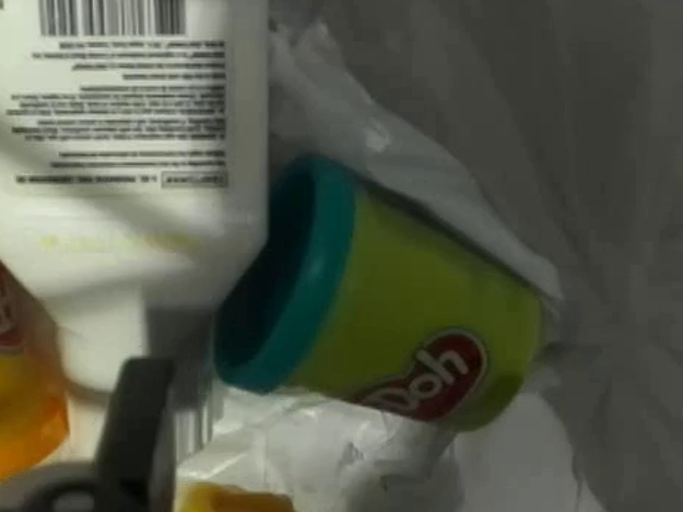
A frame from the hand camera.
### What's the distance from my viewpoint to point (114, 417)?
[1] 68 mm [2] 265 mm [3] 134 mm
[3] 134 mm

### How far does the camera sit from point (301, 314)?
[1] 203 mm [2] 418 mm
[1] 203 mm

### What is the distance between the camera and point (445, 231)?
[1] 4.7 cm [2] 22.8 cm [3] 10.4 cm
[2] 22.8 cm

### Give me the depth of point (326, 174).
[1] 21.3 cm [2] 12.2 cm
[1] 21.3 cm

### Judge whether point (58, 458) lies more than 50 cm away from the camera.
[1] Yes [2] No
[2] No

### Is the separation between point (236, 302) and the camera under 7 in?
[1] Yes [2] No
[2] No

